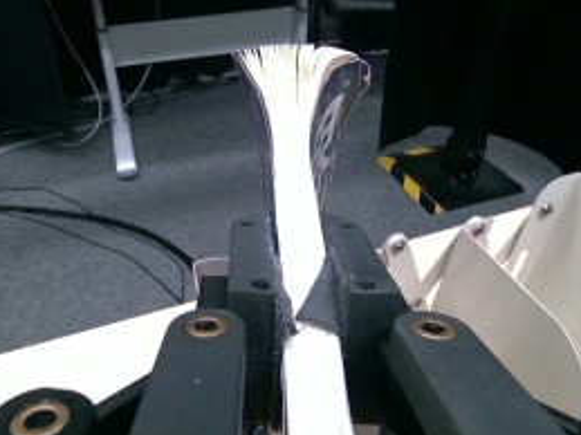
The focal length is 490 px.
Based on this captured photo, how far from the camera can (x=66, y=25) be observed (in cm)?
170.8

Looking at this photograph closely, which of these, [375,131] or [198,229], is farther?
[375,131]

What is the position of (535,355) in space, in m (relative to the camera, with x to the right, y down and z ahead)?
(0.115, 0.065, 0.237)

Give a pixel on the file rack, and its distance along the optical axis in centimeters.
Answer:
(561, 285), 30.8 centimeters

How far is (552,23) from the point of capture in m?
1.289

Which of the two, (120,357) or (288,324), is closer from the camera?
(288,324)

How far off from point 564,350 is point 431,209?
134.0cm

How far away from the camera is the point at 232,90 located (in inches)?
87.52

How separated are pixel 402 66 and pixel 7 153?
4.665ft

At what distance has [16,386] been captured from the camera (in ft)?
1.129

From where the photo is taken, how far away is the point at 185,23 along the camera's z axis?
5.913 ft

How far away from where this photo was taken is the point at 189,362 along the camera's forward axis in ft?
0.211

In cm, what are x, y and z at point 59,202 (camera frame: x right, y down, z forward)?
(-74.9, -4.7, 152.0)

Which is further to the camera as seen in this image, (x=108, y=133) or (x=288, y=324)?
(x=108, y=133)

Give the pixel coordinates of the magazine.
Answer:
(299, 229)

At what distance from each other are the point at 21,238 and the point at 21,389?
1.200m

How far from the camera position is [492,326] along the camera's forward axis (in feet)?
0.855

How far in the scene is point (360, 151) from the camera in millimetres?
1817

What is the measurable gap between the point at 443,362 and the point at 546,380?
202 mm
